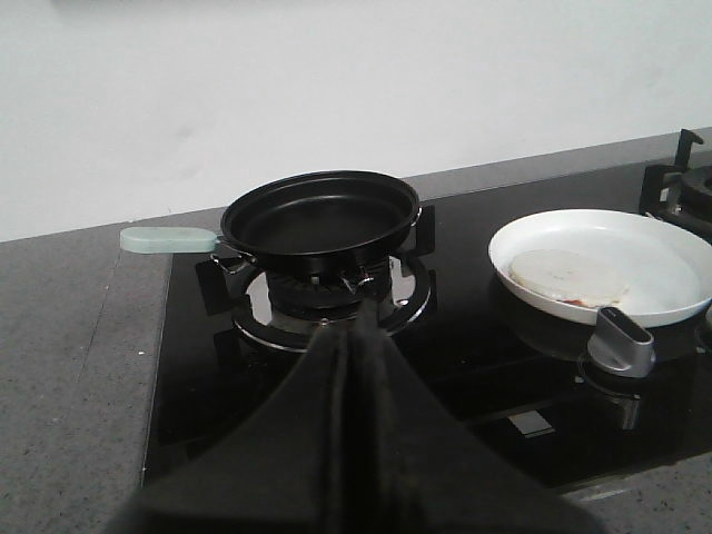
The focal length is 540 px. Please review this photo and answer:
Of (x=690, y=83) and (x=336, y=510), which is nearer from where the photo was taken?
(x=336, y=510)

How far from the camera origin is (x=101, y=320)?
49.8 centimetres

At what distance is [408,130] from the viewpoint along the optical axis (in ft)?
2.431

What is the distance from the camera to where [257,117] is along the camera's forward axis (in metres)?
0.684

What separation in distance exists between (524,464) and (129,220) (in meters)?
0.567

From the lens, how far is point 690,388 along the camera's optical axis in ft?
1.181

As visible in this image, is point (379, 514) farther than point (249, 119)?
No

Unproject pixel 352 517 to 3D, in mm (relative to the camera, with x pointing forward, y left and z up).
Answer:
(79, 1, -40)

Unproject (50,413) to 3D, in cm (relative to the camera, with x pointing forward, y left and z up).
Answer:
(39.3, 21.9, -12.2)

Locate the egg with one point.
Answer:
(569, 276)

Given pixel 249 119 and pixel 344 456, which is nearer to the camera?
pixel 344 456

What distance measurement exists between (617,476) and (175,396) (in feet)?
0.952

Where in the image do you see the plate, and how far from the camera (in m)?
(668, 239), 0.508 m

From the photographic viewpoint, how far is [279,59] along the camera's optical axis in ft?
2.163

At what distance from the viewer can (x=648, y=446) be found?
323mm

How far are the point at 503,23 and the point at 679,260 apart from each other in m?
0.381

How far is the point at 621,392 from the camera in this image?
0.362 m

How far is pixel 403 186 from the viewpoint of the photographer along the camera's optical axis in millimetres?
491

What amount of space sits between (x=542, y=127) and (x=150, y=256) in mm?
558
